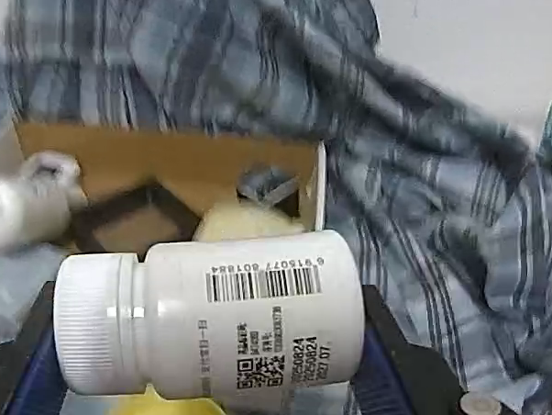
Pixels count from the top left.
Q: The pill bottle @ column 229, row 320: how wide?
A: 3.0 cm
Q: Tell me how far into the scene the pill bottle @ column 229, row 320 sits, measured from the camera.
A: 9.7 cm
